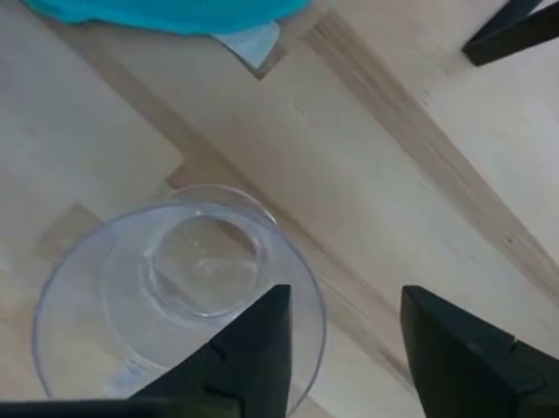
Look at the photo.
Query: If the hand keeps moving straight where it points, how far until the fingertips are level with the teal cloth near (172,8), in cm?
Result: 8.2 centimeters
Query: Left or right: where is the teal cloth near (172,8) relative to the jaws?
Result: left
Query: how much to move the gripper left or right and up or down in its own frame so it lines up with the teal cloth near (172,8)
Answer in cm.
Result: left by 6.3 centimeters, then up by 7.4 centimeters
